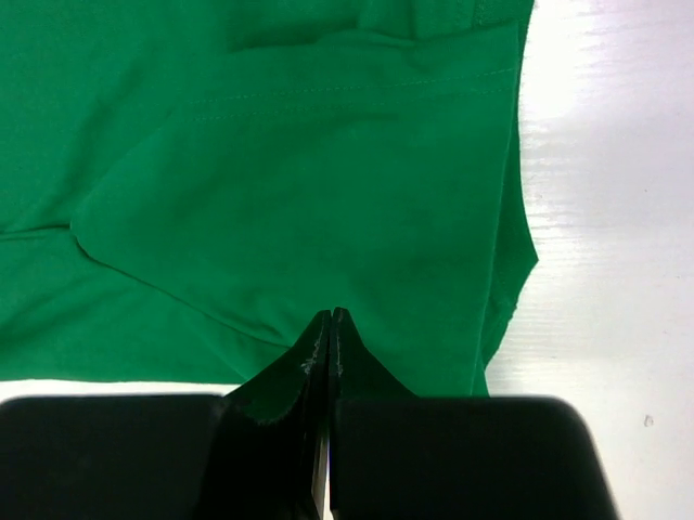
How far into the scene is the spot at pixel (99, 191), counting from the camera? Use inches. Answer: around 7.3 in
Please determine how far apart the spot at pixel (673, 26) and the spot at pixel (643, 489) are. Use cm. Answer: around 22.1 cm
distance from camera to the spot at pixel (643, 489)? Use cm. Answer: around 22.5 cm
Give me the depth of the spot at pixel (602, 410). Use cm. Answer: around 20.8 cm
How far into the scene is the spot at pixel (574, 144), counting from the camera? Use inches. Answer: around 6.4 in
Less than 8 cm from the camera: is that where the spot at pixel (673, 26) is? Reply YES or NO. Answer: NO
